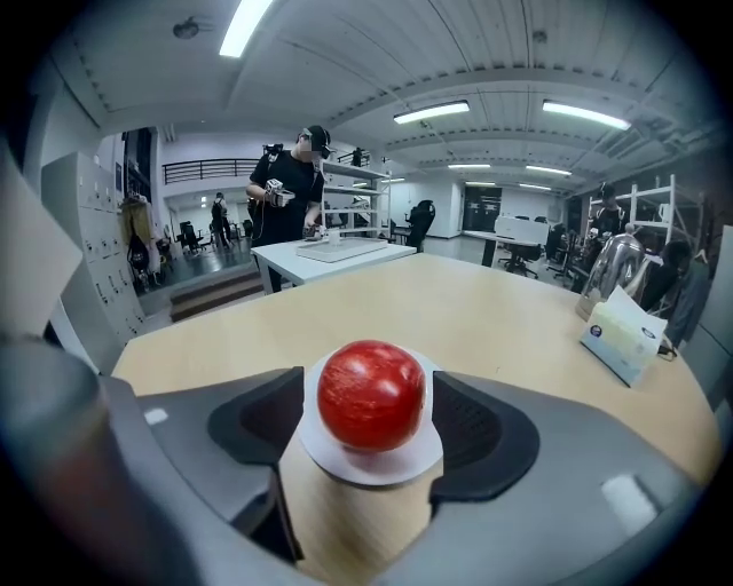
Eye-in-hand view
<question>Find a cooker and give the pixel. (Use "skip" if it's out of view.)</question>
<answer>skip</answer>
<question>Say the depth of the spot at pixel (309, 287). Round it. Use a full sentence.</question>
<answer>The z-distance from the camera to the spot at pixel (309, 287) is 16 in.</answer>
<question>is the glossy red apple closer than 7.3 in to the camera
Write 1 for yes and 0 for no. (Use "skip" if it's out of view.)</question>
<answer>1</answer>
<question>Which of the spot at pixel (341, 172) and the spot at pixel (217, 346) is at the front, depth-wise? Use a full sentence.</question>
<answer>Of the spot at pixel (341, 172) and the spot at pixel (217, 346), the shallower in depth is the spot at pixel (217, 346).</answer>
